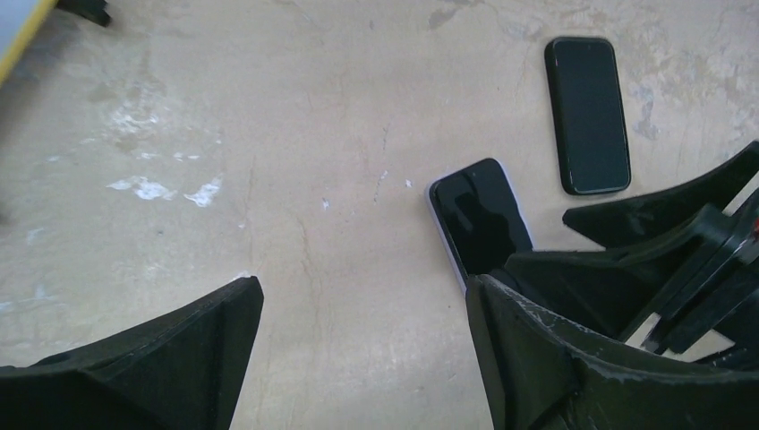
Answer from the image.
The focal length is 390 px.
Operator: For alignment with the black phone at (581, 62), is a left correction of the hand required? (Y/N)
Robot: N
Operator: From the tips of the fingers, how far forward along the approach axis is the black phone at (581, 62)? Roughly is fine.
Robot: approximately 27 cm
